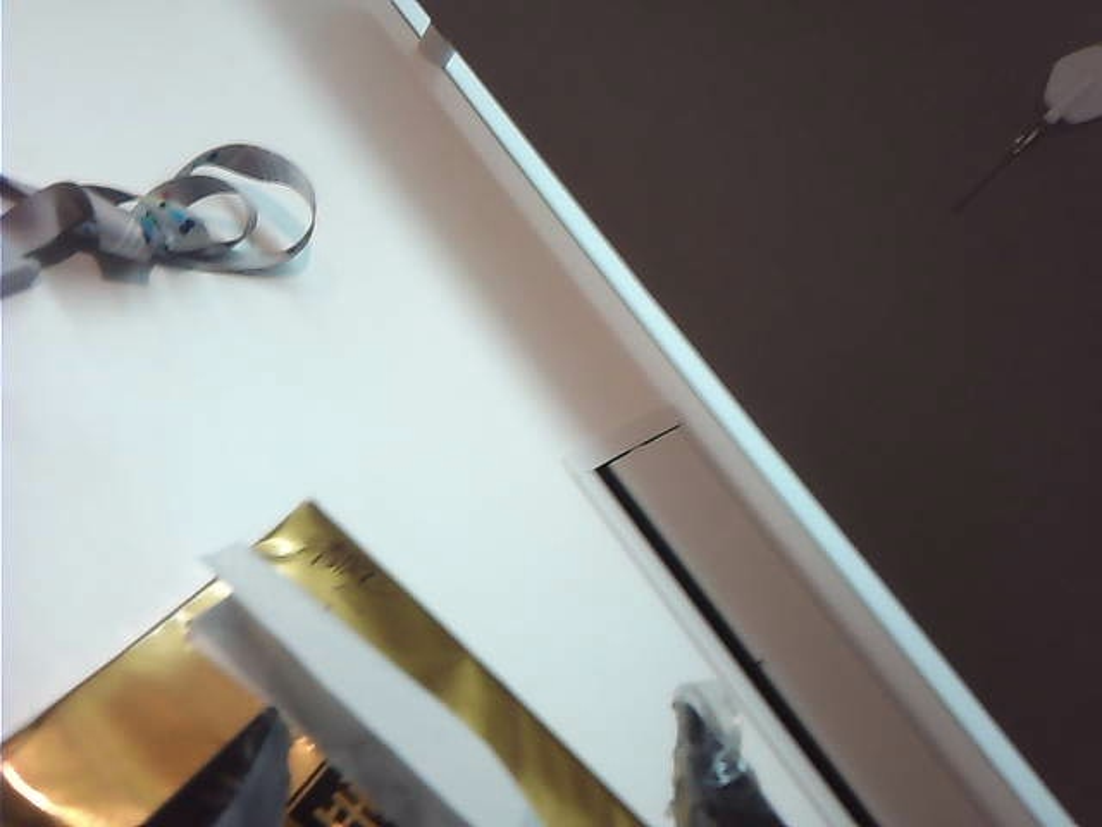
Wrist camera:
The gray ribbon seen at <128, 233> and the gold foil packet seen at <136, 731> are 18.4 cm apart.
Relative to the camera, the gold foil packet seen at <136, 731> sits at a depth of 15.4 cm.
